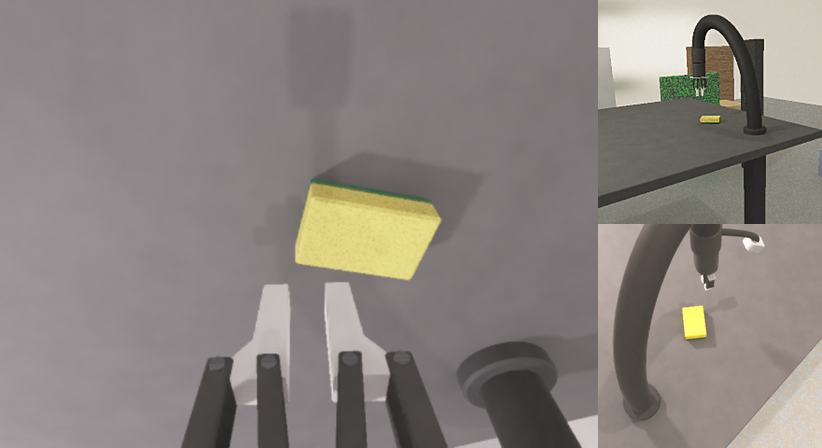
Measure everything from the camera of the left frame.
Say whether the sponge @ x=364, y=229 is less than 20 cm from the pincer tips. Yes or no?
yes

